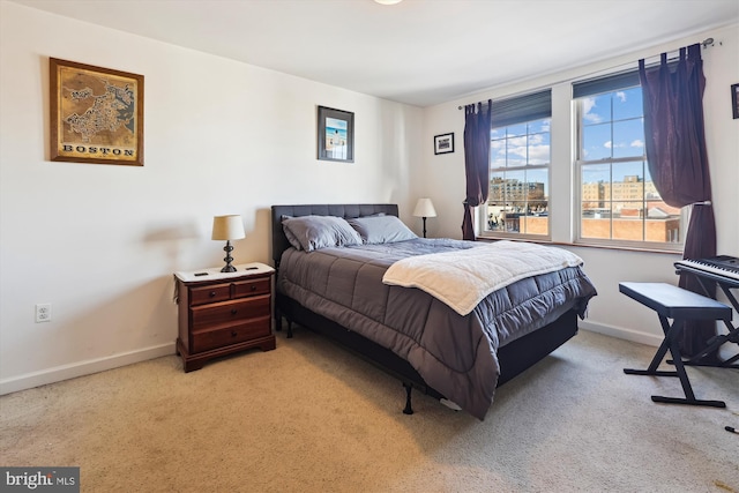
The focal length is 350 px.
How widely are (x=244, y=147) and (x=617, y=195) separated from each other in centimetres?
348

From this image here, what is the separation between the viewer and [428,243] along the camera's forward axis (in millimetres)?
3379

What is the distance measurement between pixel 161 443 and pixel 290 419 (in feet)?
2.08

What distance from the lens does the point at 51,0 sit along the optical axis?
218cm

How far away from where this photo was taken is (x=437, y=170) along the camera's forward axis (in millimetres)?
4625

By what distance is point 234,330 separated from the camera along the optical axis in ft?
8.86

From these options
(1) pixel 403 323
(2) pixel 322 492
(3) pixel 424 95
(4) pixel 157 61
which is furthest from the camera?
(3) pixel 424 95

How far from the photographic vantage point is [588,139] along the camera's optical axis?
133 inches

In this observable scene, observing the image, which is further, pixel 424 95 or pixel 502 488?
pixel 424 95

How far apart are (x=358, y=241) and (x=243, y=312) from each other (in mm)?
1195

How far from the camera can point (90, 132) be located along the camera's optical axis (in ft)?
8.08

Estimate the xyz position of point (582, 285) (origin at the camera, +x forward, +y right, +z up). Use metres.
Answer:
(2.54, 1.55, -0.29)

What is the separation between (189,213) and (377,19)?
209cm

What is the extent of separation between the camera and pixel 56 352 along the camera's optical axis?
241cm

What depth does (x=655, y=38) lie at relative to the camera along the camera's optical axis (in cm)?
277

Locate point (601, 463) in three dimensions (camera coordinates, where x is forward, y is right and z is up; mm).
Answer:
(1590, 1055, -989)

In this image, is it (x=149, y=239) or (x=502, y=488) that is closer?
(x=502, y=488)

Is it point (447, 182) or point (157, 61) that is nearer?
point (157, 61)

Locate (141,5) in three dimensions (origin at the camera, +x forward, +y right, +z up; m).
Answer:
(2.23, -1.46, 1.55)

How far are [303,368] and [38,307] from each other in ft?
5.96

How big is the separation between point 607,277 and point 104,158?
428 centimetres

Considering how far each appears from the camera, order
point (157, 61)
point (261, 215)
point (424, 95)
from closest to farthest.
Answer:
point (157, 61), point (261, 215), point (424, 95)

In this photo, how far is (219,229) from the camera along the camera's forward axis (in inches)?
107
